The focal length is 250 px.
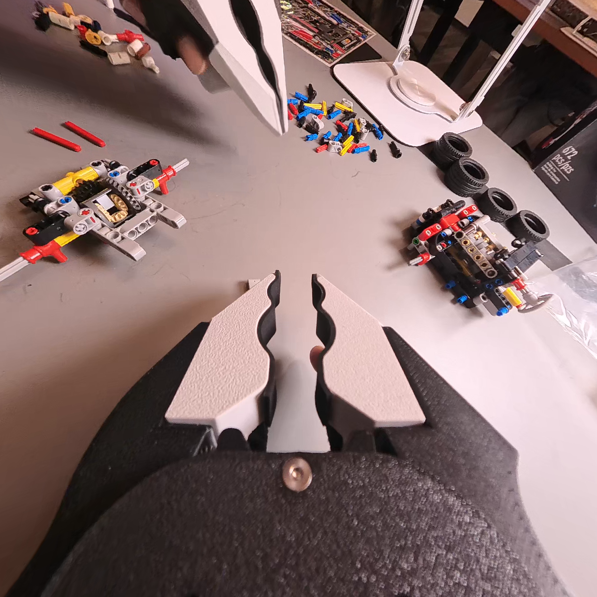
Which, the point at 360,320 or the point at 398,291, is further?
the point at 398,291

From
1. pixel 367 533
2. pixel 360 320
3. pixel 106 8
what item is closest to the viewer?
pixel 367 533

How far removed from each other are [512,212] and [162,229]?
14.45 inches

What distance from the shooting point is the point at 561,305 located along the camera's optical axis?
24.2 cm

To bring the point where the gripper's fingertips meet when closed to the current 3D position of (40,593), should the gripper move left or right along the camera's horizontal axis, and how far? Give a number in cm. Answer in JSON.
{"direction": "left", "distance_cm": 4.0}

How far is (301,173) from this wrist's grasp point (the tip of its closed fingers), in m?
0.141

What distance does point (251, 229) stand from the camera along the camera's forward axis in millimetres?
202

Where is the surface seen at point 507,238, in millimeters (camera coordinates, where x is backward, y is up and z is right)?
(-291, 69, 242)

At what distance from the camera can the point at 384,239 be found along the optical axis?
237 mm

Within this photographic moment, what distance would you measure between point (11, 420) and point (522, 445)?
313 mm

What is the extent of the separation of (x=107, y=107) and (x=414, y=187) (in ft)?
1.000

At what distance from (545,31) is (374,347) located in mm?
1622

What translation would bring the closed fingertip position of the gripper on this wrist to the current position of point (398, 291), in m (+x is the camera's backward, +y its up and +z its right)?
(-0.063, -0.008, 0.086)

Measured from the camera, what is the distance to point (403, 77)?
1.222 ft

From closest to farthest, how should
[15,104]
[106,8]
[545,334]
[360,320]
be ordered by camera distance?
[360,320] → [15,104] → [545,334] → [106,8]

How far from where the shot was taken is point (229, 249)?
189 mm

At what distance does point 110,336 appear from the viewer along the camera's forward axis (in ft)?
0.473

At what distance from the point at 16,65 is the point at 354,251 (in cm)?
31.9

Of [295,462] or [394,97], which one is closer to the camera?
[295,462]

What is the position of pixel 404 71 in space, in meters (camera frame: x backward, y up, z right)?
(-0.391, 0.354, 0.166)

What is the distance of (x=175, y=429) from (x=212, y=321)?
0.042 meters

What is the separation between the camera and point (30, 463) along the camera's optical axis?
11.4 cm

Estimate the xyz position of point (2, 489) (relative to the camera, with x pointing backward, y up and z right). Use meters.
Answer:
(-0.109, -0.083, -0.128)

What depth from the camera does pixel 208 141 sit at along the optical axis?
0.229 meters

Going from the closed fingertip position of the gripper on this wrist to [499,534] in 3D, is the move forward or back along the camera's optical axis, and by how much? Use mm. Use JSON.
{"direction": "back", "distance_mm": 108}

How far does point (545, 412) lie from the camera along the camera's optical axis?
203 mm

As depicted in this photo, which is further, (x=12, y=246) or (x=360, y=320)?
(x=12, y=246)
